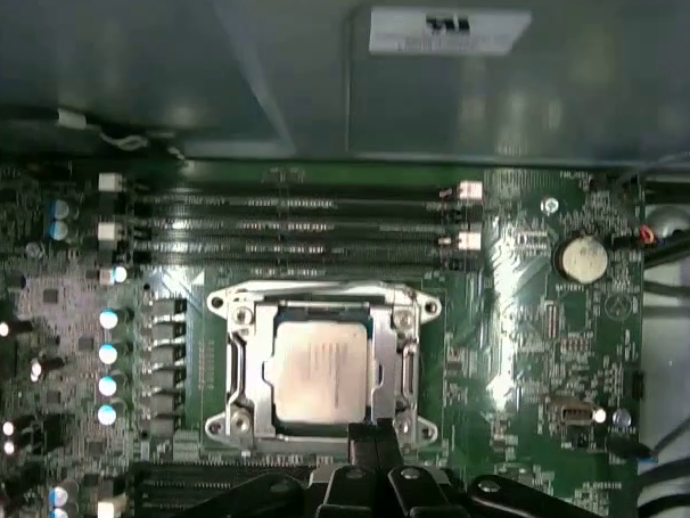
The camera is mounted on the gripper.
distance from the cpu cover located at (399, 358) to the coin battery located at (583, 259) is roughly 91 millimeters
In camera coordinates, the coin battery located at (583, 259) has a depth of 195 millimeters.
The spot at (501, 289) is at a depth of 200 millimeters.
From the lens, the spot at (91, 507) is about 197 millimeters away.
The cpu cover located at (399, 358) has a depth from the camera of 193 millimeters.
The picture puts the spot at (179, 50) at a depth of 106 millimeters.
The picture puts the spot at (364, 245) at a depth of 198 millimeters.
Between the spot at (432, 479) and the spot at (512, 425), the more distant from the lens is the spot at (512, 425).
